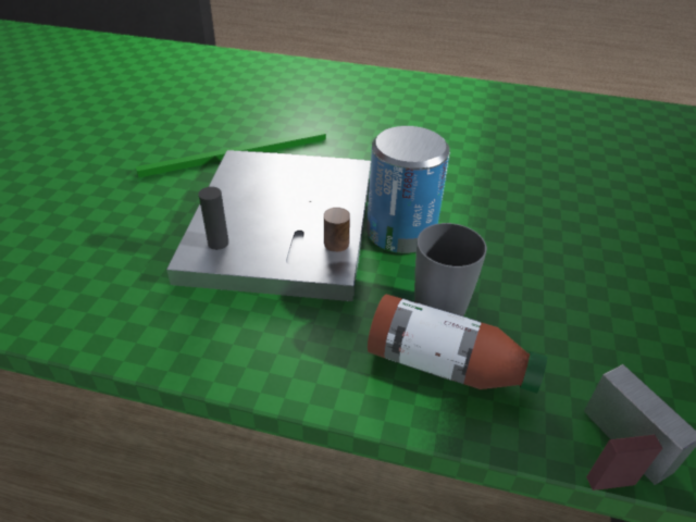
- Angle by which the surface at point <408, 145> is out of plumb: 90°
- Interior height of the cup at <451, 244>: 8 cm
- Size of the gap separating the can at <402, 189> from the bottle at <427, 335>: 9 cm
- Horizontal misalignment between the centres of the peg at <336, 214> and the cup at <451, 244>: 12 cm
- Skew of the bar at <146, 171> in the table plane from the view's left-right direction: 24°
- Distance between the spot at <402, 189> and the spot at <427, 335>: 15 cm
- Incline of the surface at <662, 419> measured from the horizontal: 0°
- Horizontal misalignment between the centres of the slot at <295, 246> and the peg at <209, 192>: 8 cm
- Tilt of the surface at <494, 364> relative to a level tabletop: 54°
